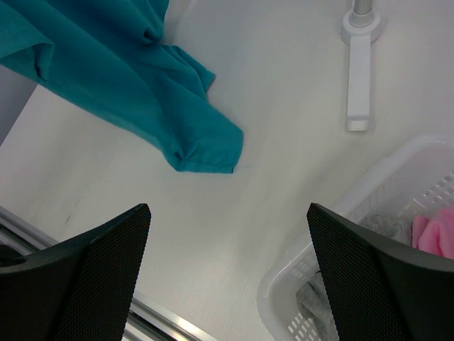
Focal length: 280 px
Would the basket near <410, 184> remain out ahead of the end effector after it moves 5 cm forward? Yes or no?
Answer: Yes.
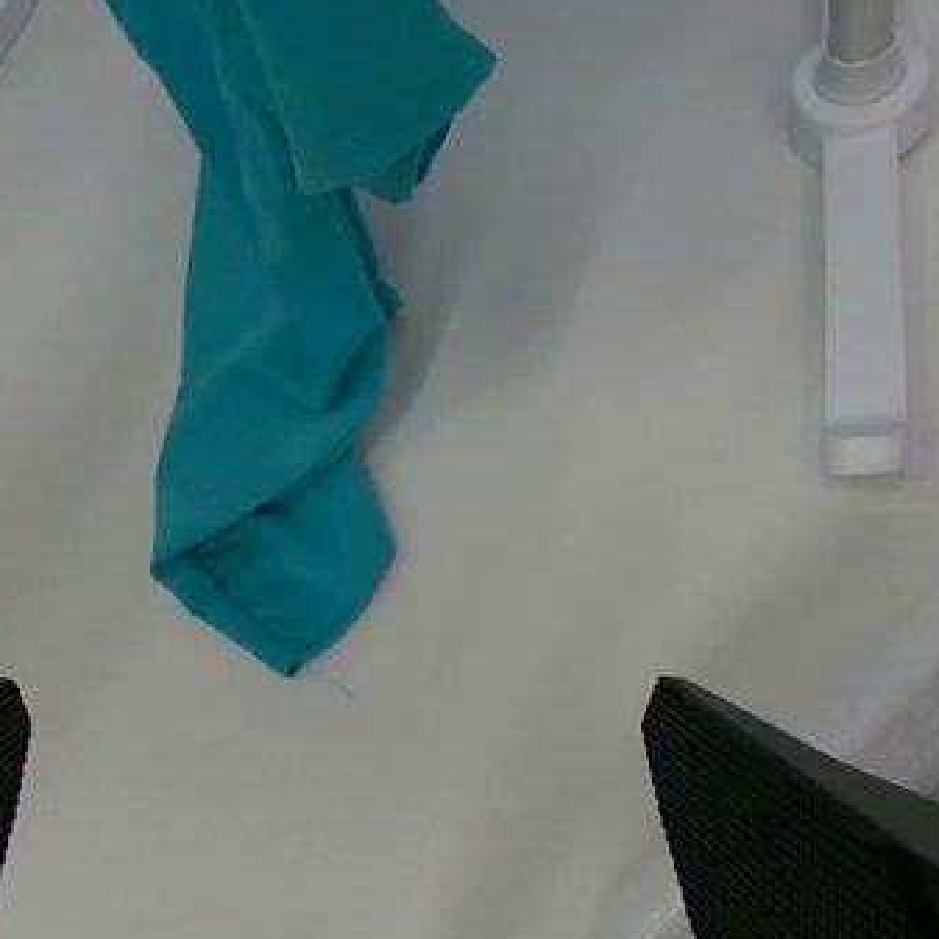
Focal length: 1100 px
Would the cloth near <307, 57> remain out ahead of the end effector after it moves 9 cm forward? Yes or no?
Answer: Yes.
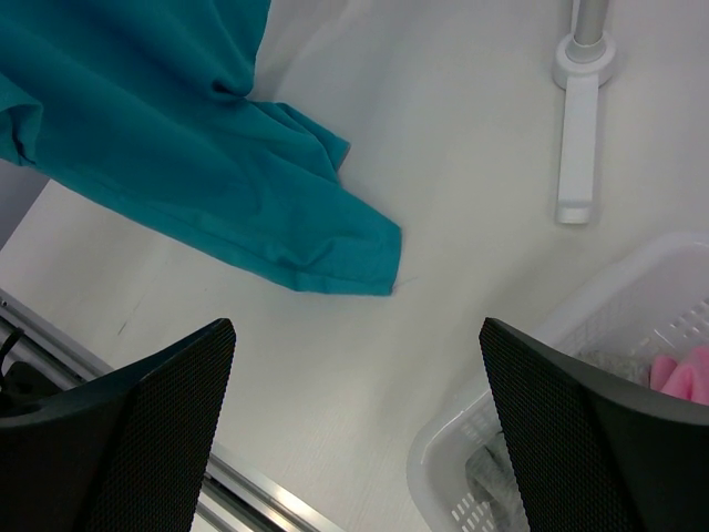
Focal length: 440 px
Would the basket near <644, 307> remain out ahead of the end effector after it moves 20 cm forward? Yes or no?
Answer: No.
